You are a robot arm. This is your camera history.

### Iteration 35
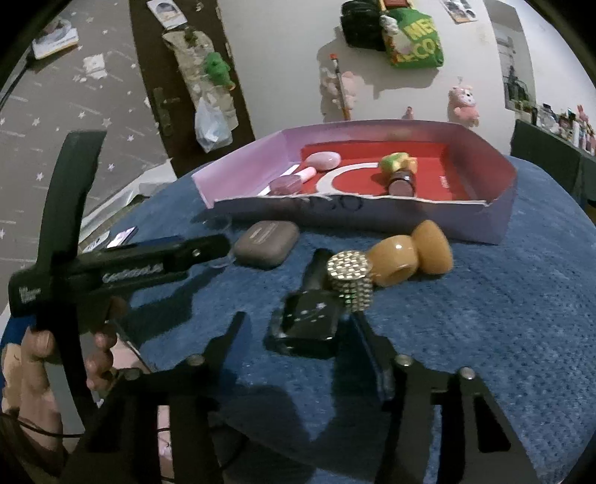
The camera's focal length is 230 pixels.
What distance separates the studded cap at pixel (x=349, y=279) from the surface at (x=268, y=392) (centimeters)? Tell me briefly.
Close to 7.6 cm.
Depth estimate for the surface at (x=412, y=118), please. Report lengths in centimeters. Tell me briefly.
Roughly 103.9 cm from the viewpoint.
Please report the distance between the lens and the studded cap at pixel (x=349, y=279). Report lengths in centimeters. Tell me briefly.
Roughly 12.0 cm.

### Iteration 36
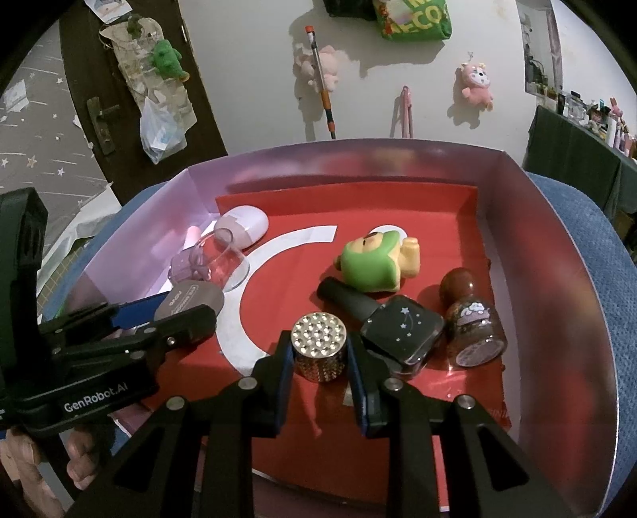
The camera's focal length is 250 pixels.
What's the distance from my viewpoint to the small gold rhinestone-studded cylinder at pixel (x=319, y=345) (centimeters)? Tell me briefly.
Looks like 10.9 cm.
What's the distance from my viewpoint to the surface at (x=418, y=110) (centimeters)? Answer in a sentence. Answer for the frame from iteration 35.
It's roughly 102.1 cm from the lens.
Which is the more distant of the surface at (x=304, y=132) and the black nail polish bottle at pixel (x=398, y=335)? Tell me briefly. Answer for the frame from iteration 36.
Farther: the surface at (x=304, y=132)
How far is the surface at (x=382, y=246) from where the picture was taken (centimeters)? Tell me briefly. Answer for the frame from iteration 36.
13.1 cm, roughly.
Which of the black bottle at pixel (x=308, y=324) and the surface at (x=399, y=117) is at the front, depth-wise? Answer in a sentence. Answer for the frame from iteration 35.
The closer one is the black bottle at pixel (x=308, y=324).
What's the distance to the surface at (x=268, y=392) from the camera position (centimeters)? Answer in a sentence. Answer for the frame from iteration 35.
It's about 10.6 cm away.
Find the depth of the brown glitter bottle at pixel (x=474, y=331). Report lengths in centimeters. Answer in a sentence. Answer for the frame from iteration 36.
The depth is 9.1 cm.
